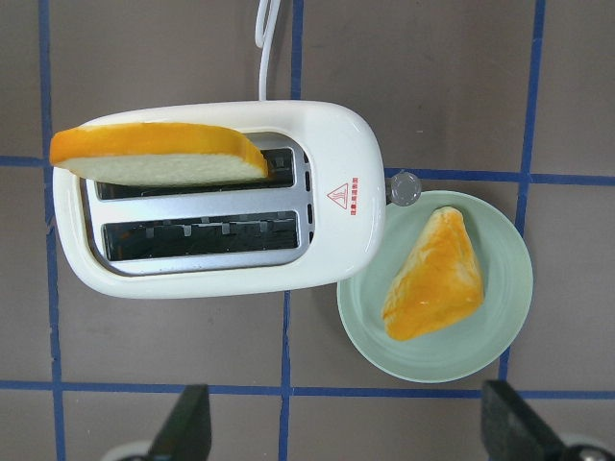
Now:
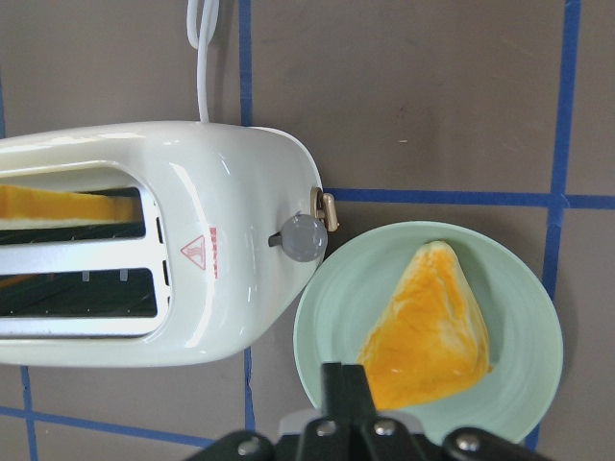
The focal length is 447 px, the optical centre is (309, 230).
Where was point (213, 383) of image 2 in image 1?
[254, 335]
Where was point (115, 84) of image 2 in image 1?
[174, 72]
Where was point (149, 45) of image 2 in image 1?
[209, 40]
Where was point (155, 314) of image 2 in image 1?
[296, 246]
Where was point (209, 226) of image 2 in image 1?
[353, 176]
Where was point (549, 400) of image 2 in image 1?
[523, 320]
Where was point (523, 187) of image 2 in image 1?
[502, 168]
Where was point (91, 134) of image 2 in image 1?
[261, 106]
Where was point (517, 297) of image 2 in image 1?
[500, 247]
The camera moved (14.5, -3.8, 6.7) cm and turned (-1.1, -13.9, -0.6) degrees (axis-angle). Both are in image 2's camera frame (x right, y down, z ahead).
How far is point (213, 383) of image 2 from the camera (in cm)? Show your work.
Same point in image 1: (254, 335)
Lens distortion: small
Corrected for the turn = (254, 335) rotated by (1.1, 13.9, 0.6) degrees = (362, 326)
Parallax in x = 362 - 213 = 149 px
Pixels from centre = 362 - 309 = 53 px
Depth = (focal length * move right - pixels from centre * move ahead) / parallax = (447 * 14.5 - 53 * 6.7) / 149 = (6481.5 - 355.1) / 149 = 6126.4 / 149 = 41.1 cm
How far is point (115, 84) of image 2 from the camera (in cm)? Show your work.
Same point in image 1: (174, 72)
Lens distortion: small
Corrected for the turn = (174, 72) rotated by (1.1, 13.9, 0.6) degrees = (287, 68)
Parallax in x = 287 - 115 = 172 px
Pixels from centre = 287 - 309 = -22 px
Depth = (focal length * move right - pixels from centre * move ahead) / parallax = (447 * 14.5 - (-22) * 6.7) / 172 = (6481.5 - (-147.4)) / 172 = 6628.9 / 172 = 38.5 cm
